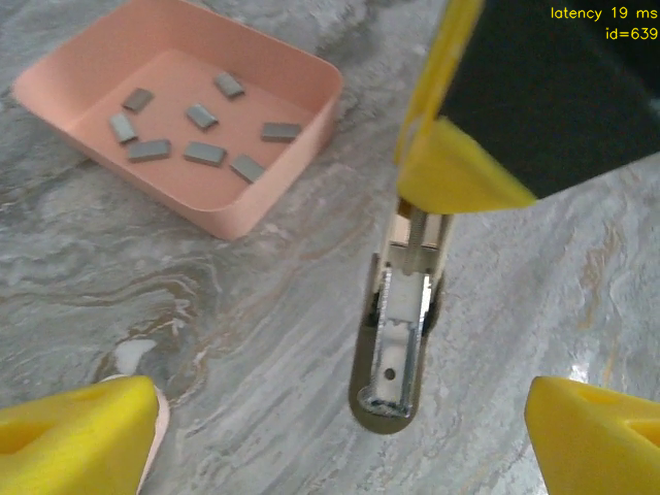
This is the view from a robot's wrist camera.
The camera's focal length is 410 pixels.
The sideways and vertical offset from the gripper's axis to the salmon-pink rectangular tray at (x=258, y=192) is 0.04 meters left and 0.00 meters up.
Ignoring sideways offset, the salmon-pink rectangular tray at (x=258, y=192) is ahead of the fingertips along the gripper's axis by 0.14 meters.
